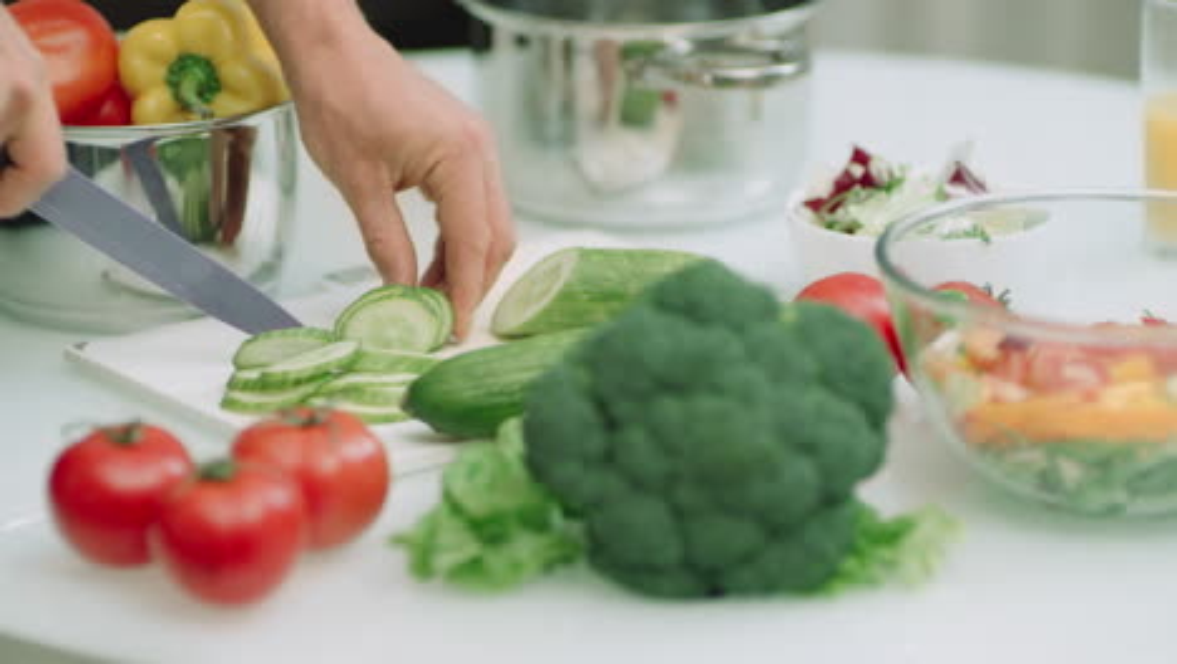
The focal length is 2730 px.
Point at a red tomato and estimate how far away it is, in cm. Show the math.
Position in the image: (325, 469)
Endpoints: (262, 421), (375, 516)
Size in the image = √((375 - 262)² + (516 - 421)²) = 148 px
Real size ≈ 6.2 cm
Distance from the camera = focal length · real size / size in the image = 2730 · 6.2 / 148 = 114.4 cm
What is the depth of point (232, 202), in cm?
143.2
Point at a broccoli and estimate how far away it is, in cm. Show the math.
Position in the image: (715, 436)
Endpoints: (526, 464), (889, 411)
Size in the image = √((889 - 526)² + (464 - 411)²) = 367 px
Real size ≈ 14.8 cm
Distance from the camera = focal length · real size / size in the image = 2730 · 14.8 / 367 = 110.1 cm
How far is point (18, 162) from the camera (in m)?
1.261
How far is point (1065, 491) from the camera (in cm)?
117.2
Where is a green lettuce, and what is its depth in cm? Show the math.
Position in the image: (491, 521)
Endpoints: (411, 567), (547, 491)
Size in the image = √((547 - 411)² + (567 - 491)²) = 156 px
Real size ≈ 6.5 cm
Distance from the camera = focal length · real size / size in the image = 2730 · 6.5 / 156 = 113.8 cm
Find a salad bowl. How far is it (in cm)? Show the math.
Position in the image: (891, 197)
Endpoints: (788, 215), (1042, 220)
Size in the image = √((1042 - 788)² + (220 - 215)²) = 254 px
Real size ≈ 13.5 cm
Distance from the camera = focal length · real size / size in the image = 2730 · 13.5 / 254 = 145.1 cm
